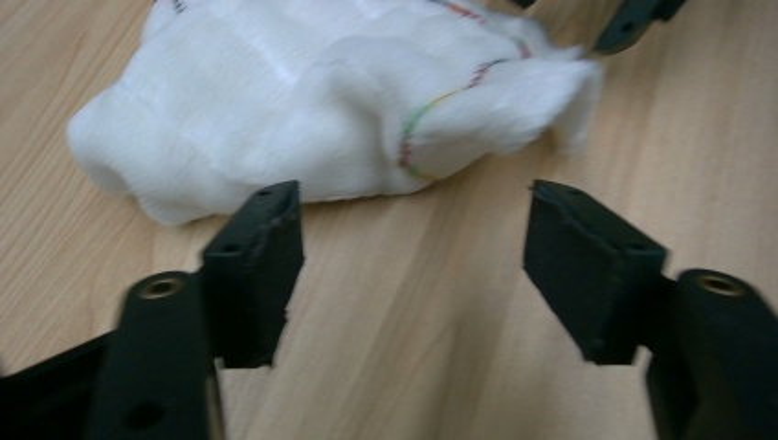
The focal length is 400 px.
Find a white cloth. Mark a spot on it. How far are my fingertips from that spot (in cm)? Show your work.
Where the fingertips would meet: at (425, 242), depth ≈ 11.2 cm
White cloth: at (274, 90), depth ≈ 14.2 cm
Ahead = object depth - fingertip depth = 14.2 - 11.2 = 3.0 cm
Right of the fingertips ≈ -5.1 cm
Down from the fingertips ≈ -5.3 cm
Total distance = √(ahead² + right² + down²) = √(3.0² + (-5.1)² + (-5.3)²) = 7.9 cm
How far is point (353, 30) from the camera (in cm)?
14.5
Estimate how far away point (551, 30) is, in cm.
17.3
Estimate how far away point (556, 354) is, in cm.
12.5
